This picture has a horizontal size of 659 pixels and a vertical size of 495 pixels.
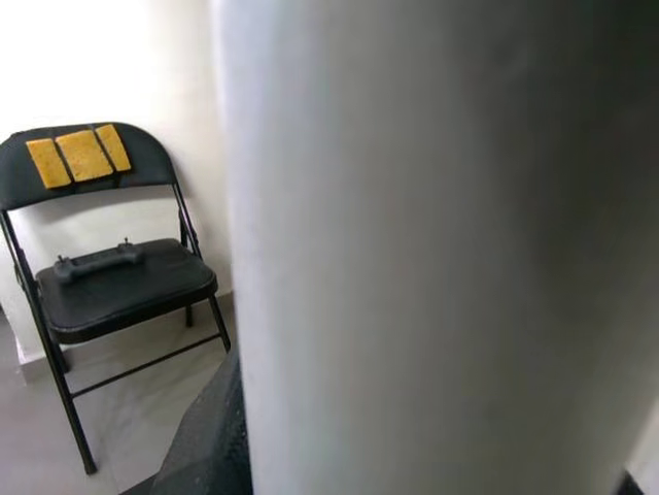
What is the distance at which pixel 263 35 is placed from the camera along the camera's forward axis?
0.252ft

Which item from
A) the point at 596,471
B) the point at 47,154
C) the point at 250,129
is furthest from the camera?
the point at 47,154

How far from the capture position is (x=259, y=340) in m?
0.062

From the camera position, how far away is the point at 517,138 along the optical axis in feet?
0.179

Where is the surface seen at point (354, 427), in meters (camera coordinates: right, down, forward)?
(0.004, 0.027, 0.061)

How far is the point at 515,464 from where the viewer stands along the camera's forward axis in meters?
0.068

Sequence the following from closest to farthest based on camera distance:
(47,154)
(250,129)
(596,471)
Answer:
(250,129), (596,471), (47,154)

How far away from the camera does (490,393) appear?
0.063m

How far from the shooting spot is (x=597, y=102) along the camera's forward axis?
0.055m

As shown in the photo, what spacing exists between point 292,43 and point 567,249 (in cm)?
5.4

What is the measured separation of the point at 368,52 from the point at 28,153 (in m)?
1.187

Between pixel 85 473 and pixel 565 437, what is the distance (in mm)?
1101

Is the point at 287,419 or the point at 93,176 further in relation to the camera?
the point at 93,176

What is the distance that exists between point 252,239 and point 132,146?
1.160 meters

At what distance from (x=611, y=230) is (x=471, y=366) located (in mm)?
29

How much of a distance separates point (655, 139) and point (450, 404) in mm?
51

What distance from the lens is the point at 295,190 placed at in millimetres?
56

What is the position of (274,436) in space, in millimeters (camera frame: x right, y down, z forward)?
(-8, 28, 61)

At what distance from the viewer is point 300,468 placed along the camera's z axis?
6.3 cm

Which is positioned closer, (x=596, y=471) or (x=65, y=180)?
(x=596, y=471)

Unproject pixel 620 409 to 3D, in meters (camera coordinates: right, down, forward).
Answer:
(0.048, 0.027, 0.068)

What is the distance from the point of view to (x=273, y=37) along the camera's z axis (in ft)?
0.241
